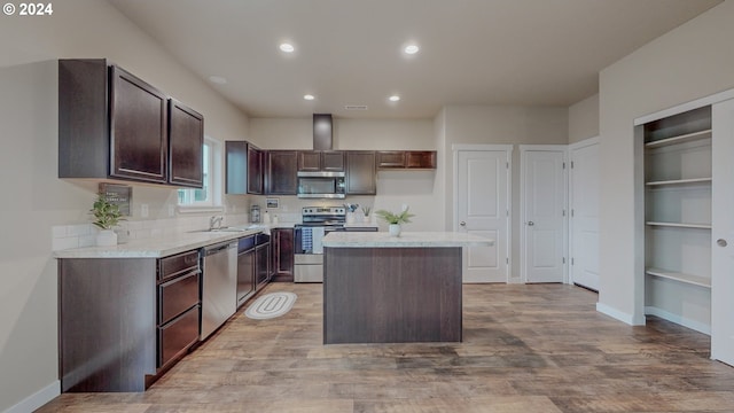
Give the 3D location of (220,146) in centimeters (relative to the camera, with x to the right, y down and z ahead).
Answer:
(-206, -85, 450)

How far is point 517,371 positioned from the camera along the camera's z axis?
235cm

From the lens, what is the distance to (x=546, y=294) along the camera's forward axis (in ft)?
14.4

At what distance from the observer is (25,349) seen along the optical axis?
183 cm

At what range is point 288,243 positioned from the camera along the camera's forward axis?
16.6ft

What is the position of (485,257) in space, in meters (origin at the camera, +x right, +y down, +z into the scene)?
(1.85, 0.80, 4.98)

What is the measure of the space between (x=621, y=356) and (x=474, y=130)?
133 inches

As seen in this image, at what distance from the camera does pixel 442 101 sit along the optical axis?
474 centimetres

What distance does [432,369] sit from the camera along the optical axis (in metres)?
2.37

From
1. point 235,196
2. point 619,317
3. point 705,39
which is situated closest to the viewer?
point 705,39

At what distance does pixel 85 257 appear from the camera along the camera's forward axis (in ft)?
6.73

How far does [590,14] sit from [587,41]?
519 mm

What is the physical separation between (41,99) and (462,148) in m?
4.59

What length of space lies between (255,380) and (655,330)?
369 cm

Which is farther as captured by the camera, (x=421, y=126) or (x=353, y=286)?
(x=421, y=126)

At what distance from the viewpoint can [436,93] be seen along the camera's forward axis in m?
4.40

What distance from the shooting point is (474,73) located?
3770 mm

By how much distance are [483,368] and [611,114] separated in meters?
3.12

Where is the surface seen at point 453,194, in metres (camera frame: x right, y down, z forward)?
(1.34, -0.19, 4.93)

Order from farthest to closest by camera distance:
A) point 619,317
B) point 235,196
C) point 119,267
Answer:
point 235,196 > point 619,317 > point 119,267

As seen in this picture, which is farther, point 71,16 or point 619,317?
point 619,317

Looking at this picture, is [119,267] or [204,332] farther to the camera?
[204,332]

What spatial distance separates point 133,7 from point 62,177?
147 centimetres
